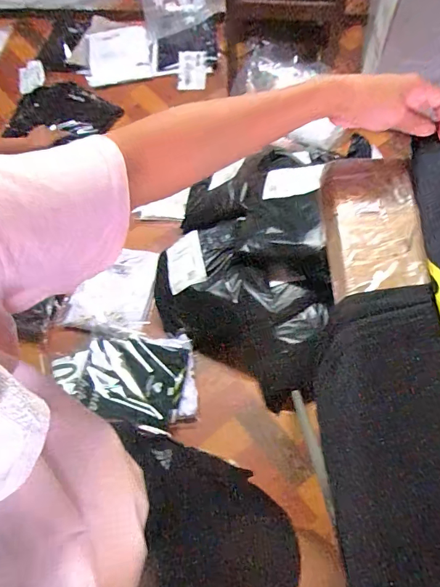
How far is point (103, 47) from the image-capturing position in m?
1.694

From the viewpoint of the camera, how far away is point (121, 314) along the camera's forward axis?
1154 millimetres

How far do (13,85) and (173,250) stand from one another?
4.212ft

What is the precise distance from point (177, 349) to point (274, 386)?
0.873 ft

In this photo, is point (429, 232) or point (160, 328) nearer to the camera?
point (429, 232)

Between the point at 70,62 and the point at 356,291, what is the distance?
72.49 inches

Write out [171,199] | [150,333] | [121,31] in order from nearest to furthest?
[150,333]
[171,199]
[121,31]

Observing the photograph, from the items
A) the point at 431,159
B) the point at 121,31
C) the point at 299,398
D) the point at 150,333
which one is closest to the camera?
the point at 431,159

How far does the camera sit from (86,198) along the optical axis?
286mm

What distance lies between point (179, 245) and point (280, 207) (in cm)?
28.0

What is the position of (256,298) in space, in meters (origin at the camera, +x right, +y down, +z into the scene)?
(0.084, 0.011, 0.952)

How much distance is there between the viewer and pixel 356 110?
402 millimetres

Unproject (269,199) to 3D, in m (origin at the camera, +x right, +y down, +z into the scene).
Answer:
(0.133, -0.251, 1.094)

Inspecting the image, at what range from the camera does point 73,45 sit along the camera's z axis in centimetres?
180.3

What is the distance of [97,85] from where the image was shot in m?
1.686

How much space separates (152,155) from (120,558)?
37.6 cm

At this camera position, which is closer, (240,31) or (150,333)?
(150,333)

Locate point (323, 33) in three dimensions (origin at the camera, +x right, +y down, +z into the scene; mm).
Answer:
(428, -1071, 1688)

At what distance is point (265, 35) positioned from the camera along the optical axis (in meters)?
1.589

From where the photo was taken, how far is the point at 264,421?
1.023m

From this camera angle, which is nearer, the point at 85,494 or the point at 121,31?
the point at 85,494

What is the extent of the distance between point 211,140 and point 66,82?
1.625 metres
